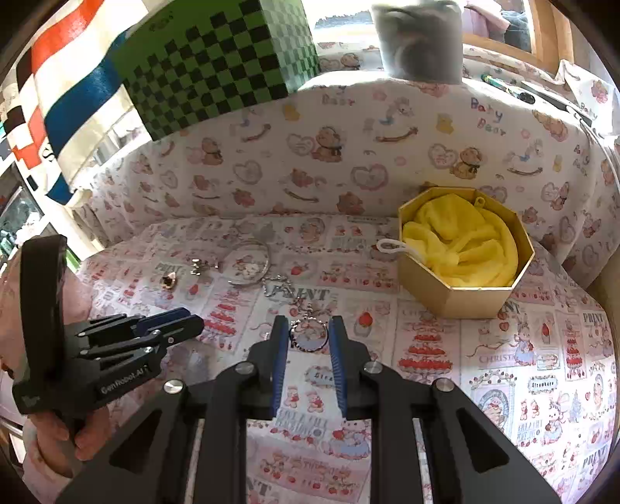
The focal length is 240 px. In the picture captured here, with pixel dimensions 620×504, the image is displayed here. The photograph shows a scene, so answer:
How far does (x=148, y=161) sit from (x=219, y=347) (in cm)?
27.0

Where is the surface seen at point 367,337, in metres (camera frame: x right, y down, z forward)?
(0.044, 0.056, 0.165)

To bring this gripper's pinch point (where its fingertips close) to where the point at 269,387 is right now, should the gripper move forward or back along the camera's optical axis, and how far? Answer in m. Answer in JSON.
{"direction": "back", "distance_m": 0.057}

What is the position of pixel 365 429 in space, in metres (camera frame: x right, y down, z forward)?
(0.037, 0.108, 0.122)

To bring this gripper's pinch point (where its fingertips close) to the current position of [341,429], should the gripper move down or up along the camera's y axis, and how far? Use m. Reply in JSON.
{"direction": "down", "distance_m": 0.072}

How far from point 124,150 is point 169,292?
26.4 centimetres

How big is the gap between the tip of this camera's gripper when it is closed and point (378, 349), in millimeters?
62

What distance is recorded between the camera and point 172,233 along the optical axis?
315mm

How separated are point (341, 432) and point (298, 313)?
100 millimetres

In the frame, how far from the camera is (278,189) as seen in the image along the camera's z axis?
0.846 feet

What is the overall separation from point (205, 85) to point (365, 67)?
7.03 inches

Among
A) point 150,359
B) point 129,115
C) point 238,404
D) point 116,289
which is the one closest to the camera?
point 238,404

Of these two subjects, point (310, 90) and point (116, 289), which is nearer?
point (310, 90)

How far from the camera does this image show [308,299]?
19.9cm

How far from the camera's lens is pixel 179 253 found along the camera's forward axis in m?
0.276

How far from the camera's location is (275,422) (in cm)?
13.5

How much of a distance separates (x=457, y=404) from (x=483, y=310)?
0.117 meters

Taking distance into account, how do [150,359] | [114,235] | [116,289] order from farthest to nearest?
[114,235]
[116,289]
[150,359]

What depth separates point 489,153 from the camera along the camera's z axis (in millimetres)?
146

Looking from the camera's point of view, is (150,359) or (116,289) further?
(116,289)

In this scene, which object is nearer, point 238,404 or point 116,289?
point 238,404

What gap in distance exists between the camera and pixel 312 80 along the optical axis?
0.588 feet

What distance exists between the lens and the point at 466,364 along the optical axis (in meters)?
0.130

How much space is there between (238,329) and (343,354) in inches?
5.11

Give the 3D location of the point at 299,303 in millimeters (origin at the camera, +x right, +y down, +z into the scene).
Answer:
(-8, 35, 198)

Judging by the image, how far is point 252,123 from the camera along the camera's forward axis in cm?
19.5

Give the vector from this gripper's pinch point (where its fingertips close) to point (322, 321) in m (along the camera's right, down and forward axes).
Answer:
(0.009, 0.010, 0.052)
